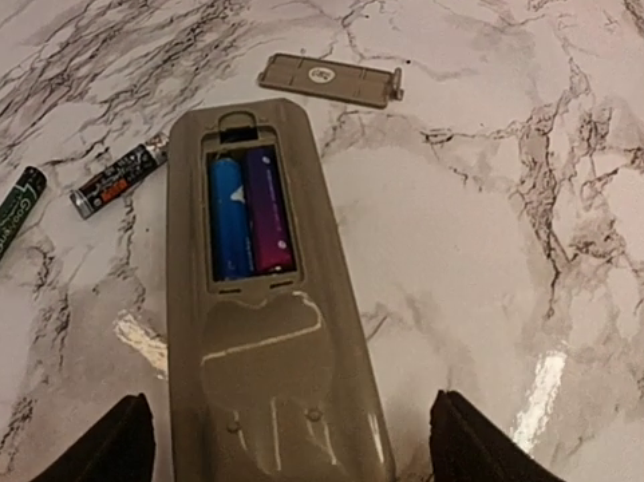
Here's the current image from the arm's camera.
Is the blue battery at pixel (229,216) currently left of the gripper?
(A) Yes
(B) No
(A) Yes
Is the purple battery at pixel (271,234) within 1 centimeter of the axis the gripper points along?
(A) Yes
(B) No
(B) No
